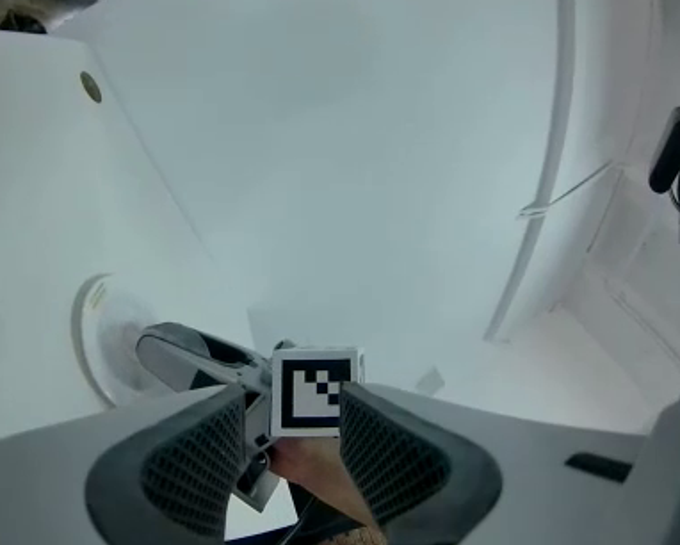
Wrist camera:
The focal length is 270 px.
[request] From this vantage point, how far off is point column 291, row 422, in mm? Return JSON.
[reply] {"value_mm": 189}
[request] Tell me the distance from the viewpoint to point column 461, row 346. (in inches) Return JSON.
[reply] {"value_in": 77.3}
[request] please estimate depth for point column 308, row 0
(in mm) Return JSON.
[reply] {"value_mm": 389}
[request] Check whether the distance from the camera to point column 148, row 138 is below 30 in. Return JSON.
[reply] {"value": true}
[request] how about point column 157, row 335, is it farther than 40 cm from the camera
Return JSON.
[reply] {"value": false}
